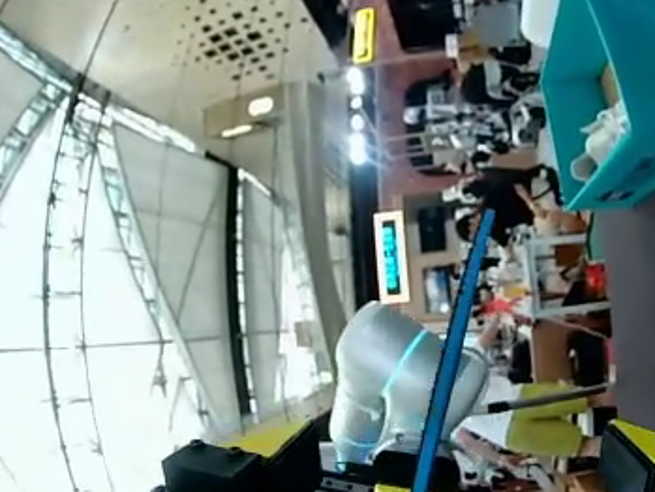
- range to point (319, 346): 6.66 m
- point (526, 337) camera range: 2.62 m
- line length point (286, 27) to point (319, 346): 5.29 m
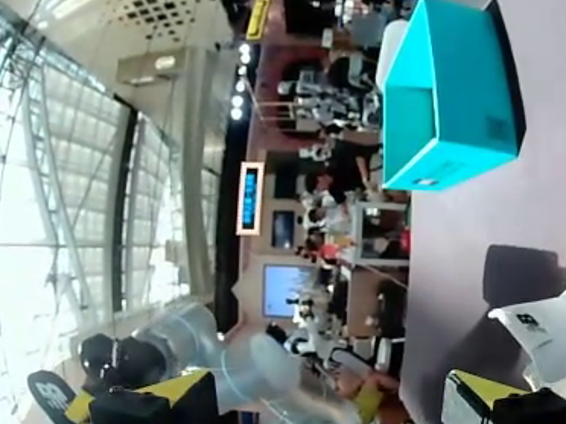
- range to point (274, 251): 7.19 m
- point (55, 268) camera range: 4.15 m
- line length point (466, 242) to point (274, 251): 6.70 m
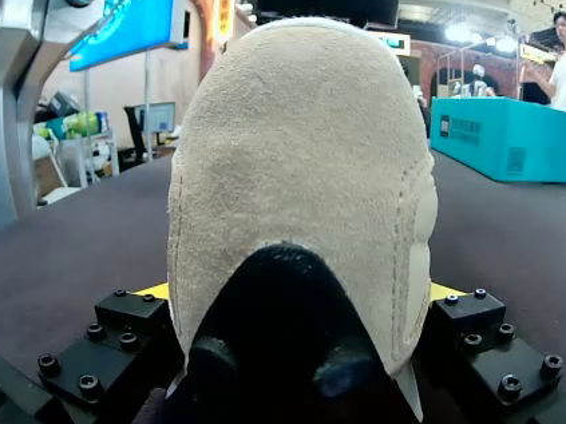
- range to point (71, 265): 0.17 m
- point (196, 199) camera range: 0.06 m
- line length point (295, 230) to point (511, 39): 7.03 m
